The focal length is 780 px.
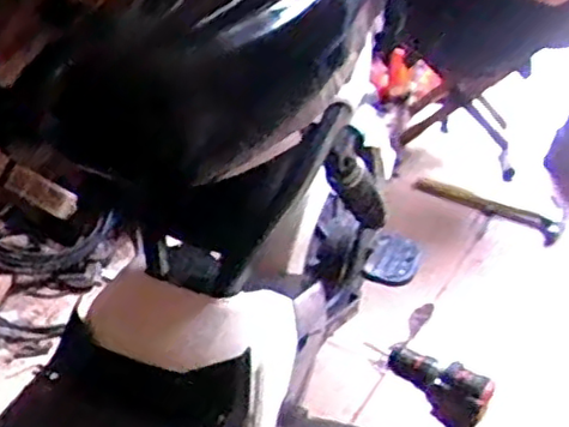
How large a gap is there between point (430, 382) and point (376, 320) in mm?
405

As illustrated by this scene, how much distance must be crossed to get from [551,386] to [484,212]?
47.6cm

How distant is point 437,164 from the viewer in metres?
1.983

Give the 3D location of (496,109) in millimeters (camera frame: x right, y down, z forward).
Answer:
(561, -274, 2062)

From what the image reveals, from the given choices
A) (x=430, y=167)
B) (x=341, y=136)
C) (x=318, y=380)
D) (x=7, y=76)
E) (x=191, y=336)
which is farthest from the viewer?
(x=430, y=167)

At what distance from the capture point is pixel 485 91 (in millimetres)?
1995

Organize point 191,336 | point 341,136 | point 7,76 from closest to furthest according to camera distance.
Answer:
point 191,336 → point 341,136 → point 7,76

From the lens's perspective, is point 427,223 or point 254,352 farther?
point 427,223

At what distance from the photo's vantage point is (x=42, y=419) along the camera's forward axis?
2.554ft

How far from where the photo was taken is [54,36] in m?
1.480

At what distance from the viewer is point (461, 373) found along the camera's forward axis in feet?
3.311

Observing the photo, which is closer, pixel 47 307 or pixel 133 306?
pixel 133 306

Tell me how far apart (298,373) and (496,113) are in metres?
1.267

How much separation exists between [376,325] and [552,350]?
1.207 feet

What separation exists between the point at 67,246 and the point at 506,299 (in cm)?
90.0

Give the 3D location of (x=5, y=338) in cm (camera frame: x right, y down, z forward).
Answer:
(-51.1, 22.9, 141.9)

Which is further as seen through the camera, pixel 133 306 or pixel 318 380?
pixel 318 380

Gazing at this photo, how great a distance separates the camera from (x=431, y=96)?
7.485ft

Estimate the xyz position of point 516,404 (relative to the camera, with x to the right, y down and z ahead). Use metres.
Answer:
(0.414, 0.340, 1.388)

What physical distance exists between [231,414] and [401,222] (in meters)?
0.904

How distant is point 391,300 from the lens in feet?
4.819

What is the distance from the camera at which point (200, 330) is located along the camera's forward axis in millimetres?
809

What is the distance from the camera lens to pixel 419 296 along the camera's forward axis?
150.3 centimetres
